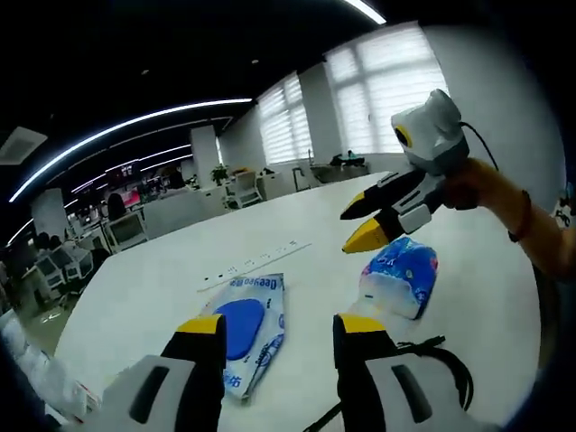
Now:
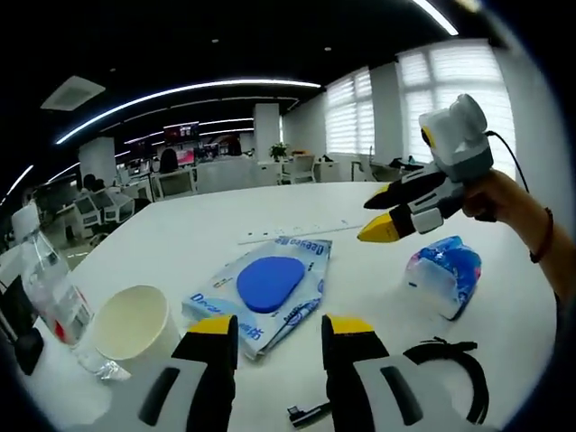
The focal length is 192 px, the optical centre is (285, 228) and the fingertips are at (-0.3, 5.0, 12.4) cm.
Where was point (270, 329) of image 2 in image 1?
[246, 374]
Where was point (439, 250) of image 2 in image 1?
[388, 259]
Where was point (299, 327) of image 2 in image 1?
[270, 366]
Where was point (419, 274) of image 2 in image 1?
[373, 285]
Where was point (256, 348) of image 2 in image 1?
[239, 394]
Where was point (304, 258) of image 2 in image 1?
[261, 295]
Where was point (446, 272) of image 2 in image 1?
[397, 279]
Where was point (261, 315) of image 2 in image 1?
[235, 362]
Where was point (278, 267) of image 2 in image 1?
[239, 310]
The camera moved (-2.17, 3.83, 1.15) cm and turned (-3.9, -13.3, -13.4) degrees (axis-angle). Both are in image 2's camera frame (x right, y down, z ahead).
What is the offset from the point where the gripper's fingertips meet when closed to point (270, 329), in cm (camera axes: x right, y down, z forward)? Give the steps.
Match in image 1: (246, 374)
Lens distortion: too large to triangulate
Depth by eye ≈ 16.9 cm
Right of the camera ≈ -1.5 cm
Down from the camera ≈ 9.8 cm
From the fingertips = (right, down, depth) − fingertips = (-1.5, 9.8, 16.9) − (-0.3, 5.0, 12.4) = (-1.2, 4.8, 4.5) cm
Between the fingers? no
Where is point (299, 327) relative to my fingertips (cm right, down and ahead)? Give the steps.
Match in image 1: (270, 366)
Lens distortion: too large to triangulate
Depth by eye ≈ 18.4 cm
Right of the camera ≈ 1.5 cm
Down from the camera ≈ 10.5 cm
From the fingertips = (right, down, depth) − fingertips = (1.5, 10.5, 18.4) − (-0.3, 5.0, 12.4) = (1.8, 5.5, 6.0) cm
Between the fingers? no
